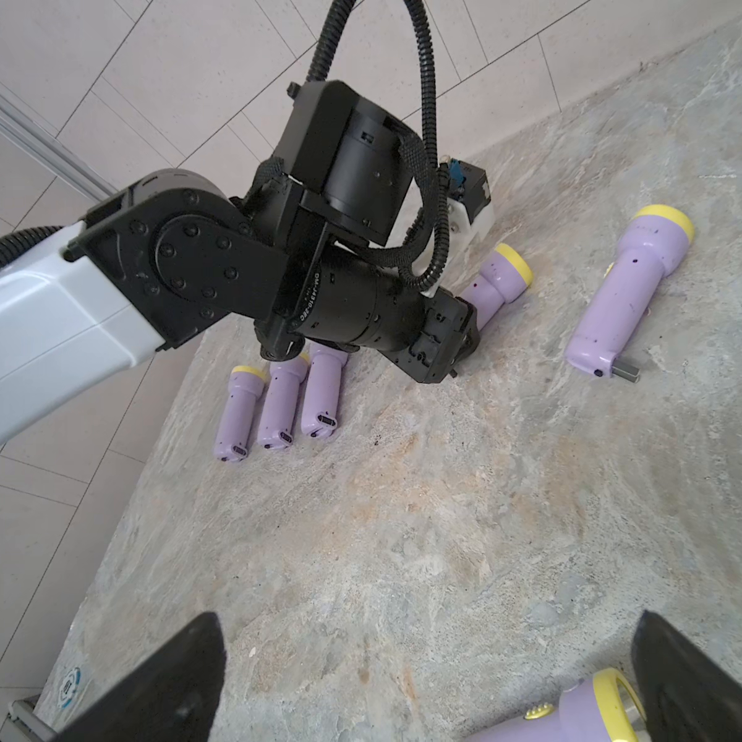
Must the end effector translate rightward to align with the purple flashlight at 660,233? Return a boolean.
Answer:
true
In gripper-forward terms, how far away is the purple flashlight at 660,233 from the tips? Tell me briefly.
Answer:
254 mm forward.
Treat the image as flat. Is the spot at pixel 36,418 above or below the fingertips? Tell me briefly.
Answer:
In the image, the spot at pixel 36,418 is above the fingertips.
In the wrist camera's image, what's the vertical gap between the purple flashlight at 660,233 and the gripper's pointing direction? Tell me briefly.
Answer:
Move 51 mm up.
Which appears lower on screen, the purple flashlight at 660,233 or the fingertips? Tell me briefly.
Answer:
In the frame, the fingertips appear lower than the purple flashlight at 660,233.
